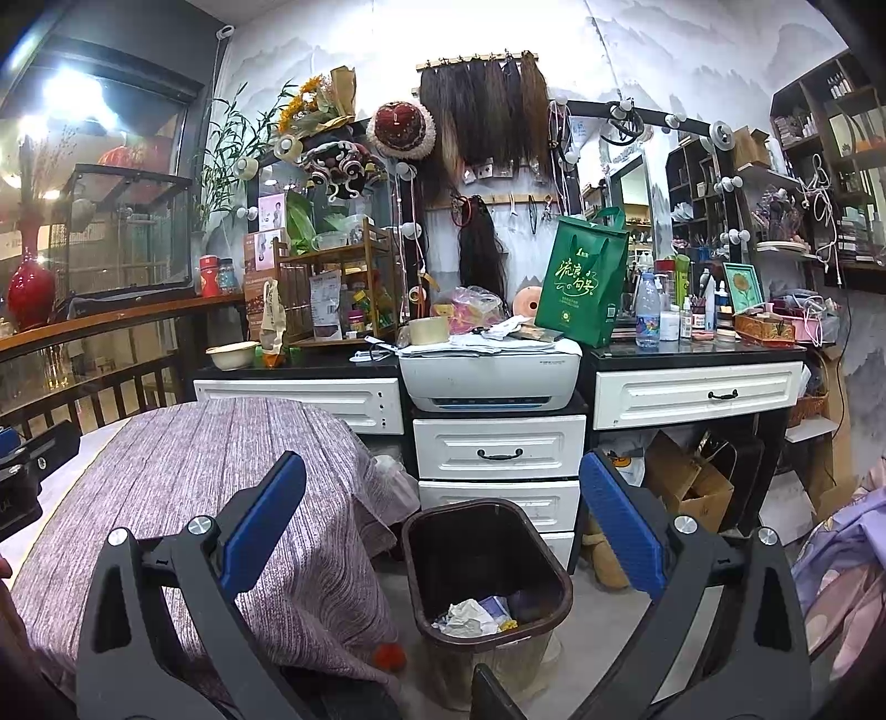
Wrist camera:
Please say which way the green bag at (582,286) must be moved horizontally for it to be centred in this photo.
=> left
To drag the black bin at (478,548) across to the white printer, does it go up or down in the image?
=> up
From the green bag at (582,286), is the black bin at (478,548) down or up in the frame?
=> down
